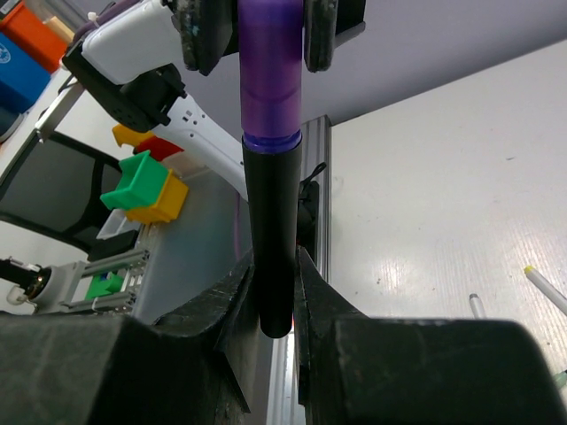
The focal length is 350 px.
**Seen from the camera, which is farther off, the purple pen cap near [270, 71] or the black pen near [270, 220]? Reply in plain English.**
Between the black pen near [270, 220] and the purple pen cap near [270, 71], the one that lies farther from the camera is the black pen.

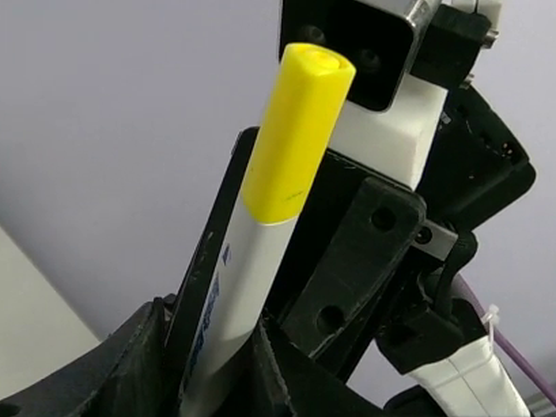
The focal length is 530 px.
**Seen from the camera, which is farther off, the cap near [294, 127] or the spot at pixel [87, 79]? Reply in plain English.**
Between the spot at pixel [87, 79] and the cap near [294, 127], the one that lies farther from the camera is the spot at pixel [87, 79].

